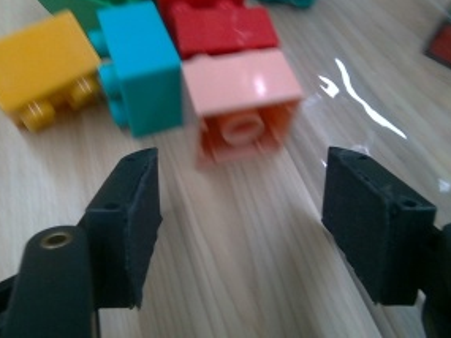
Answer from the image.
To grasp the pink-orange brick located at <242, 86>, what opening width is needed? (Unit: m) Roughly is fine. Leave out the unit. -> 0.03
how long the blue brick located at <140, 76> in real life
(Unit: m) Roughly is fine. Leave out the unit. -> 0.04
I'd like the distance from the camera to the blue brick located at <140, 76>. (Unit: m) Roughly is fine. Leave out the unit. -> 0.10
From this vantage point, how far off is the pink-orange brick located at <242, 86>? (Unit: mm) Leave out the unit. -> 97
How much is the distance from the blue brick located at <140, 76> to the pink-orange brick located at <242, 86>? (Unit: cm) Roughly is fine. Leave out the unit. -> 3
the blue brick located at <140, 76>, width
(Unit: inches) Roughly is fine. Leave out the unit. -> 1
